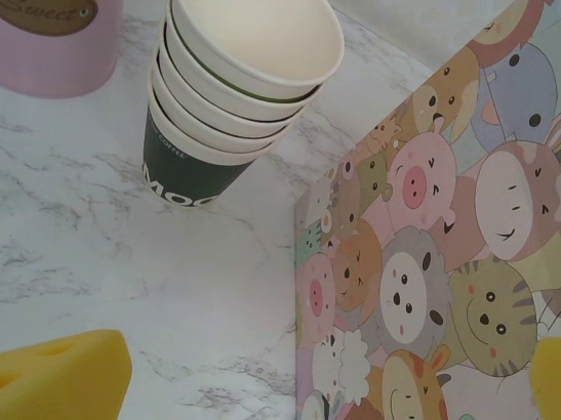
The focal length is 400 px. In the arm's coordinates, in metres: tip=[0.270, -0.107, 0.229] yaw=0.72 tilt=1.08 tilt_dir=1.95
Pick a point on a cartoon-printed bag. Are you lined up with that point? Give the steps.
Cartoon-printed bag: pixel (462, 273)
Going straight down, the gripper lands at: (153, 399)
Gap right in the picture ≈ 0.099 m
Gap up in the picture ≈ 0.053 m
Picture right, in the arm's axes = (cos(yaw), sin(yaw)) = (cos(0.72), sin(0.72)) = (0.752, 0.659)
Picture up, in the arm's axes = (-sin(yaw), cos(yaw)) = (-0.659, 0.752)
Move = gap right * picture right + gap up * picture up = 0.099 * (0.752, 0.659) + 0.053 * (-0.659, 0.752) = (0.040, 0.105) m
New position = tip + move = (0.270, -0.107) + (0.040, 0.105) = (0.310, -0.002) m
Length of the move = sqrt(0.040^2 + 0.105^2) = 0.112 m
Lined up (within 0.02 m)? 0.112 >= 0.02, so no
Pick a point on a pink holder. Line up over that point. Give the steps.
Pink holder: pixel (51, 37)
Going straight down, the gripper lands at: (153, 399)
Gap right in the picture ≈ -0.115 m
Gap up in the picture ≈ 0.203 m
Picture right, in the arm's axes = (cos(yaw), sin(yaw)) = (cos(0.72), sin(0.72)) = (0.752, 0.659)
Picture up, in the arm's axes = (-sin(yaw), cos(yaw)) = (-0.659, 0.752)
Move = gap right * picture right + gap up * picture up = -0.115 * (0.752, 0.659) + 0.203 * (-0.659, 0.752) = (-0.220, 0.077) m
New position = tip + move = (0.270, -0.107) + (-0.220, 0.077) = (0.050, -0.030) m
Length of the move = sqrt((-0.220)^2 + 0.077^2) = 0.233 m
Lined up already (within 0.02 m)? 0.233 >= 0.02, so no
